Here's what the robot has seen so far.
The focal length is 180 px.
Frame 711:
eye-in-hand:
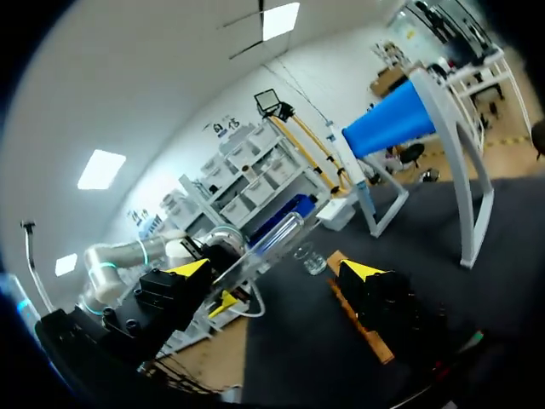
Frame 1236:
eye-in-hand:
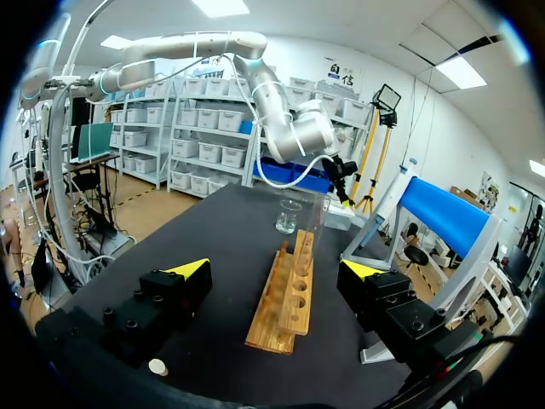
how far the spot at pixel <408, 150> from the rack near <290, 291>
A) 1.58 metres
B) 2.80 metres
B) 2.80 metres
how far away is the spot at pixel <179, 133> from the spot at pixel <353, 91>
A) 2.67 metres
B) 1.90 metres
A) 2.67 metres
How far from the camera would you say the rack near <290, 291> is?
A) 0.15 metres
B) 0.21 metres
B) 0.21 metres
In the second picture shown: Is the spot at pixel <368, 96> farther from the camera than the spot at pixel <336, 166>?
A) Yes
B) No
A) Yes
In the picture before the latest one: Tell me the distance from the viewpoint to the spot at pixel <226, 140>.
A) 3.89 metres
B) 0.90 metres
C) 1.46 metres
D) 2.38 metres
D) 2.38 metres
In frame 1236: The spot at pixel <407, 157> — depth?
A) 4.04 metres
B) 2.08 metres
B) 2.08 metres
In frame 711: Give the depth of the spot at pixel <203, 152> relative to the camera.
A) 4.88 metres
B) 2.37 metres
B) 2.37 metres
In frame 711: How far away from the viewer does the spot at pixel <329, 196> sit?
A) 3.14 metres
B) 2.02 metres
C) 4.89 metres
B) 2.02 metres
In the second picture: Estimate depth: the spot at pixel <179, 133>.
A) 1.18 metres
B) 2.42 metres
B) 2.42 metres
